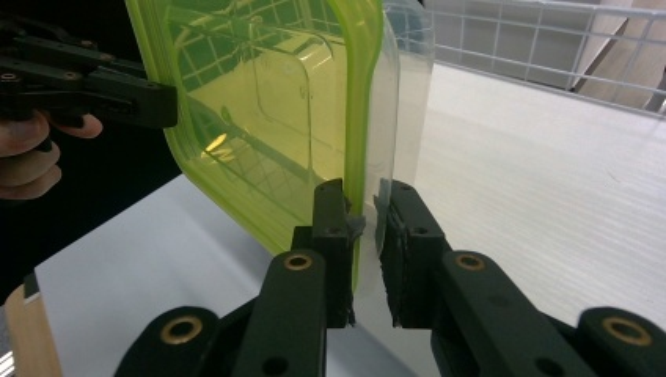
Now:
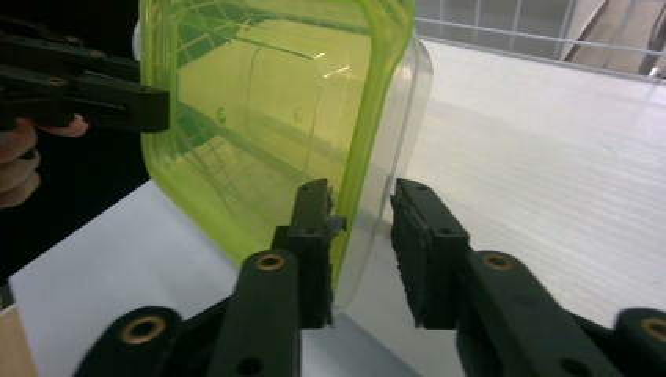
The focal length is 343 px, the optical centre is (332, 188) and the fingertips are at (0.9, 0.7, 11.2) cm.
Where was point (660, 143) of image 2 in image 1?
[660, 175]
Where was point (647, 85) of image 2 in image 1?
[653, 121]
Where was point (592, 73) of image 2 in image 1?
[602, 106]
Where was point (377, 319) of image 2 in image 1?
[382, 322]
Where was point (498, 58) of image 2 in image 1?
[514, 87]
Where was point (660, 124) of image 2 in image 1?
[661, 158]
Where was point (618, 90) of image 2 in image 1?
[624, 123]
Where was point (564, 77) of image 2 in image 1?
[575, 108]
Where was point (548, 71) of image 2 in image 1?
[560, 102]
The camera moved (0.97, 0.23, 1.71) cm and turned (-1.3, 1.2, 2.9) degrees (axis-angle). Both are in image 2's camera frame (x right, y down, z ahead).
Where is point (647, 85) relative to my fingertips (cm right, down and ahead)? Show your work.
Same point in image 1: (653, 121)
Lens distortion: small
With the camera's turn undone = (653, 121) rotated by (1.3, -1.2, -2.9) degrees = (637, 98)
Disparity in y = 98 - 85 = 13 px
Pixels from centre = 98 - 188 = -90 px
Depth = (focal length * move down - pixels from centre * move ahead) / disparity = (343 * 0.23 - (-90) * 1.71) / 13 = (78.89 - (-153.9)) / 13 = 232.79 / 13 = 17.9 cm
Right of the camera ~ 16.6 cm
Down from the camera ~ -5.4 cm
From the fingertips = (right, down, depth) - fingertips = (16.6, -5.4, 17.9) - (0.9, 0.7, 11.2) = (15.7, -6.1, 6.7) cm
Between the fingers? no
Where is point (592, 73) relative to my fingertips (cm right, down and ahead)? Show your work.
Same point in image 1: (602, 106)
Lens distortion: small
With the camera's turn undone = (602, 106) rotated by (1.3, -1.2, -2.9) degrees = (588, 86)
Disparity in y = 86 - 73 = 13 px
Pixels from centre = 86 - 188 = -102 px
Depth = (focal length * move down - pixels from centre * move ahead) / disparity = (343 * 0.23 - (-102) * 1.71) / 13 = (78.89 - (-174.42)) / 13 = 253.31 / 13 = 19.5 cm
Right of the camera ~ 15.0 cm
Down from the camera ~ -6.6 cm
From the fingertips = (right, down, depth) - fingertips = (15.0, -6.6, 19.5) - (0.9, 0.7, 11.2) = (14.1, -7.3, 8.3) cm
Between the fingers? no
